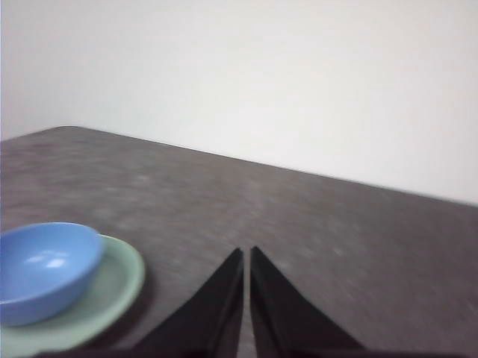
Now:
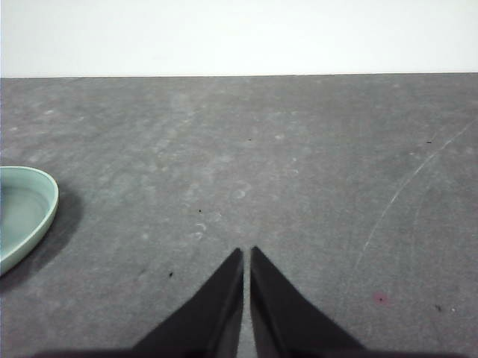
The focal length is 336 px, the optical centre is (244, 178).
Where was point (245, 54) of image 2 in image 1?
[319, 156]
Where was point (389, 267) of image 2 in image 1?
out of view
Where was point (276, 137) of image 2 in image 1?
[337, 253]
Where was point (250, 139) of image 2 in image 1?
[311, 249]
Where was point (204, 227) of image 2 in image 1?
hidden
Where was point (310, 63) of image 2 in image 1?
[380, 175]
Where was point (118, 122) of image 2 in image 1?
[197, 202]
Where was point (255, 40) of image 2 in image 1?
[331, 146]
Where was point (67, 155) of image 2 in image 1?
[151, 228]
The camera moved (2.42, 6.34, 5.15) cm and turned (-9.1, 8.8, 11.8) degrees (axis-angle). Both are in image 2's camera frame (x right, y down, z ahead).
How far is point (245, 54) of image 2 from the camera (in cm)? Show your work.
Same point in image 1: (319, 156)
Lens distortion: small
Corrected for the turn = (319, 156) rotated by (9.1, -8.8, -11.8) degrees = (256, 93)
Disparity in y = 93 - 54 = 39 px
Pixels from centre = 93 - 178 = -85 px
Depth = (focal length × move down - pixels from centre × move ahead) / disparity = (336 × 6.34 - (-85) × 5.15) / 39 = (2130.24 - (-437.75)) / 39 = 2567.99 / 39 = 65.8 cm
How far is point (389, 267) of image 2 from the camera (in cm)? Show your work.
Same point in image 1: out of view, so can't triangulate
Depth by eye ≈ 26.2 cm
